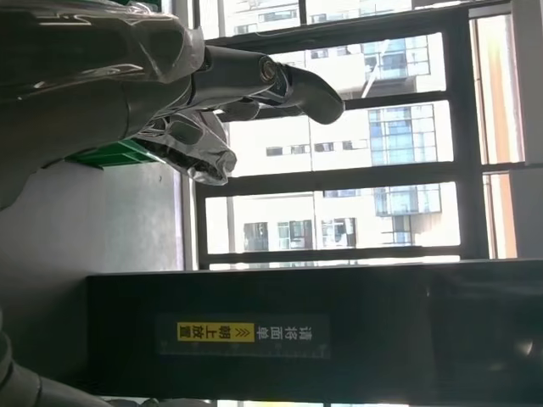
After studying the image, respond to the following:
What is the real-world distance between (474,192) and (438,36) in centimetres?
101.5

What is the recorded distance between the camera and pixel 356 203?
8.169 feet

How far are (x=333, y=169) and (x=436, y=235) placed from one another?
30.48 inches

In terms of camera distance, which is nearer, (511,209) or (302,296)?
(302,296)

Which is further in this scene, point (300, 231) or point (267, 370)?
point (300, 231)

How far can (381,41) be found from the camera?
95.48 inches

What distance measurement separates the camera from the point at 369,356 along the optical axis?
13.96 inches

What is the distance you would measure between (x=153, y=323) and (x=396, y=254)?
2229mm

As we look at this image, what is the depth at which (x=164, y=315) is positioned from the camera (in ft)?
1.304

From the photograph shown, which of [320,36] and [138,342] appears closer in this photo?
[138,342]

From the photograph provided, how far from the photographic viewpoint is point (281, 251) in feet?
8.348

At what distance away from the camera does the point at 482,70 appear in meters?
2.243

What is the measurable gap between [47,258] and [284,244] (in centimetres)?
221.4

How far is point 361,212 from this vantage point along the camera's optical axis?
2.478 metres

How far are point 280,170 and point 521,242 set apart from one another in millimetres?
1457

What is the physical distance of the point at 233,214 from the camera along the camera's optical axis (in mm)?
2628

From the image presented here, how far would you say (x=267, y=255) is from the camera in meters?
2.551

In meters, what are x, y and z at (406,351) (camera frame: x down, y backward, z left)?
(0.140, -0.349, -0.127)

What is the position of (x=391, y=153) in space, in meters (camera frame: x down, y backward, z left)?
(-0.328, -2.470, -0.789)

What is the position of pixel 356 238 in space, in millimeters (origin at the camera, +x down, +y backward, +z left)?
(234, -2467, -561)
